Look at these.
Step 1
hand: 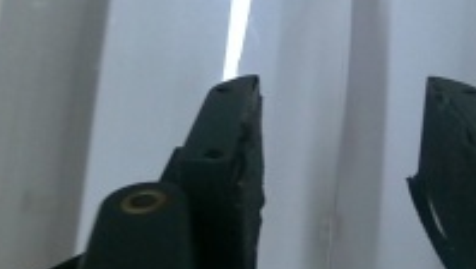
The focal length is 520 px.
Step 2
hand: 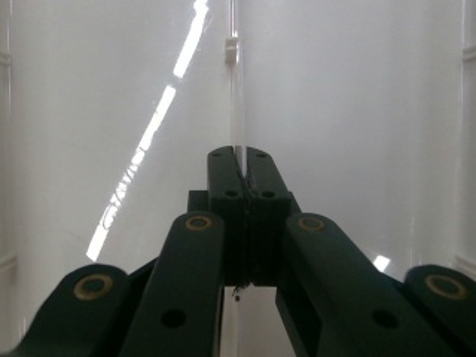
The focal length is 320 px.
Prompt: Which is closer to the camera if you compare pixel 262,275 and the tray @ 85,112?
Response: pixel 262,275

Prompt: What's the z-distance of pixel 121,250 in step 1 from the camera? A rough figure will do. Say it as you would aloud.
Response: seventy-one millimetres

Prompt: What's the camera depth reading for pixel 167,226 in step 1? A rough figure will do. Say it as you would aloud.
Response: seventy-five millimetres

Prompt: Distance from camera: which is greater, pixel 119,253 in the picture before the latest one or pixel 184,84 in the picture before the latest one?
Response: pixel 184,84 in the picture before the latest one

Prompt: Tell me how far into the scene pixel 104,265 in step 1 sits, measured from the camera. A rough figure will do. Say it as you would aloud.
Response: sixty-eight millimetres

